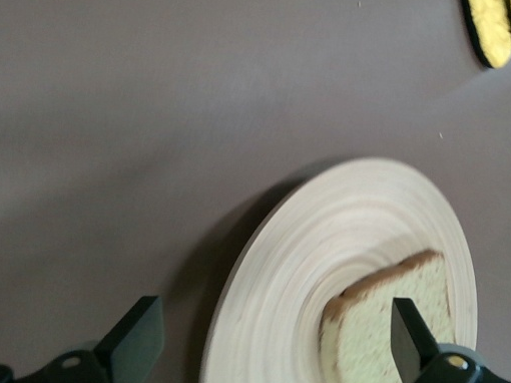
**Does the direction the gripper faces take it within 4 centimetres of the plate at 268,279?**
Yes.

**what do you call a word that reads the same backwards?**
A palindrome

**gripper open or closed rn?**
Open, fingers apart

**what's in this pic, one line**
A robot gripper's view of a slice of bread on a pale round plate, with a bit of a yellow and black object in the corner.

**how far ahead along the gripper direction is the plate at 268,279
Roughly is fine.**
About 10 centimetres.

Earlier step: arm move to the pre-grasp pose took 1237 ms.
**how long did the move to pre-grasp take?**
The move to the pre-grasp pose took 1237 ms.

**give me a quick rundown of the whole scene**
A slice of bread with a brown crust sits on a round, pale plate with a wood-like grain, on a grey-brown surface. Two dark gripper fingers come in from the bottom edge, spread apart. Part of a fuzzy yellow object with a black edge shows in the top right corner.

